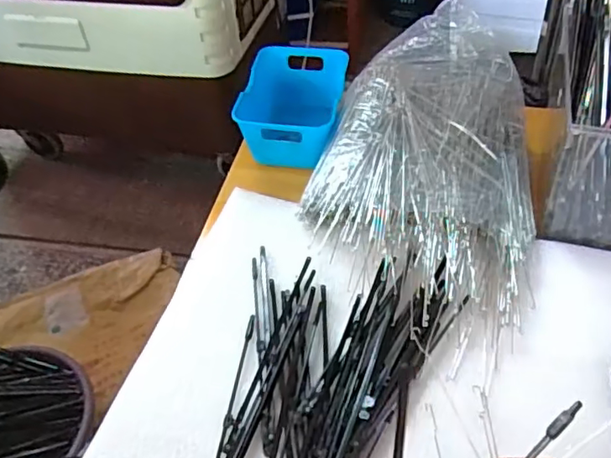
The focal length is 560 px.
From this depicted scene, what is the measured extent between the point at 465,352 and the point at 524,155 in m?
0.228

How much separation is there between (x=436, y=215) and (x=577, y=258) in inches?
5.30

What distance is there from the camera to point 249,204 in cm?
54.8

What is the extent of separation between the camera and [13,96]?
4.252 feet

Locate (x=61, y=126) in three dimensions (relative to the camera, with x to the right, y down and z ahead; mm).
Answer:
(-587, -248, 1358)

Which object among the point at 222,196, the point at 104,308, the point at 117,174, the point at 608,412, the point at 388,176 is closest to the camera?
the point at 608,412

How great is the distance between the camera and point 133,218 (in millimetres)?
1257

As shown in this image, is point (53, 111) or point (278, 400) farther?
point (53, 111)

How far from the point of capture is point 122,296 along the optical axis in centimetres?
111.7

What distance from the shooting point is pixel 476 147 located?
0.530 meters

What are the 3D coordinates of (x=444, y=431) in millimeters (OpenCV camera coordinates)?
(98, 142, 391)

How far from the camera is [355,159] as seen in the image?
51.9cm

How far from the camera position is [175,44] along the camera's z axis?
3.393ft

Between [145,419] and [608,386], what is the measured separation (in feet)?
1.109

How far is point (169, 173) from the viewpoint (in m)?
1.347

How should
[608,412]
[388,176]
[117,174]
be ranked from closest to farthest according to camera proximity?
1. [608,412]
2. [388,176]
3. [117,174]

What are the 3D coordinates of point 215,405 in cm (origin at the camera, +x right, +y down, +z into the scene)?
(-6.6, 12.9, 41.0)

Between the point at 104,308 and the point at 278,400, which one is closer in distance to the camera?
the point at 278,400

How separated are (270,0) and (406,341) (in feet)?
3.024

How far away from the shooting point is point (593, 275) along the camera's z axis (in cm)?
47.8

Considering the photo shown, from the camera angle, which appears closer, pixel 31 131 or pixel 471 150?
pixel 471 150

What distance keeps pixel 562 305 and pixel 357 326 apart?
173 mm

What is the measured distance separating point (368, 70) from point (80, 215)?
2.840 feet
